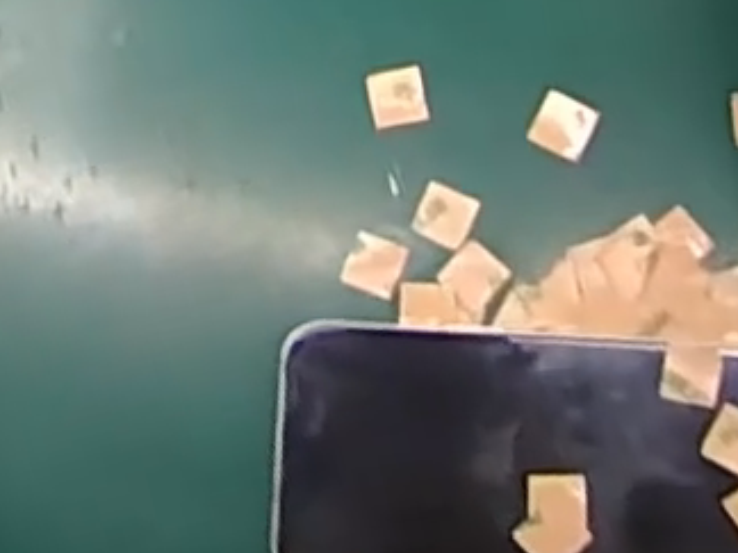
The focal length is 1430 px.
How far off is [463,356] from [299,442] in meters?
0.051

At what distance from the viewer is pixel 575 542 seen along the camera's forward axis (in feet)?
1.282

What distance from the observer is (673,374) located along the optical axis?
15.46 inches

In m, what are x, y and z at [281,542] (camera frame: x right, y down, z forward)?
(-0.024, 0.072, 0.392)

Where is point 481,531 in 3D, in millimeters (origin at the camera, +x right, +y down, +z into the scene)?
(30, 69, 392)

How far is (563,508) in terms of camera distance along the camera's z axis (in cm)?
39.1

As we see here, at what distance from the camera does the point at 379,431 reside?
392mm

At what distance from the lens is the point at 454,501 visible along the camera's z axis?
39.2cm

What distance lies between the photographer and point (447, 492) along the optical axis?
1.286ft

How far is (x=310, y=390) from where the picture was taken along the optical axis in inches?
15.44

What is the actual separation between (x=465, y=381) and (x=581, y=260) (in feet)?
0.156

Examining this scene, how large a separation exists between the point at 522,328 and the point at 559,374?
0.056 feet

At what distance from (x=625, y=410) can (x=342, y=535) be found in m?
0.084

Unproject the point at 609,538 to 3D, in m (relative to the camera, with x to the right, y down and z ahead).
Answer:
(0.065, 0.071, 0.395)

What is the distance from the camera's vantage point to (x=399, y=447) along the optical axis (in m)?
0.392

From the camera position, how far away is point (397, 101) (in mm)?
402

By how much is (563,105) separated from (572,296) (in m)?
0.054

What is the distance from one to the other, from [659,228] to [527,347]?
0.169ft
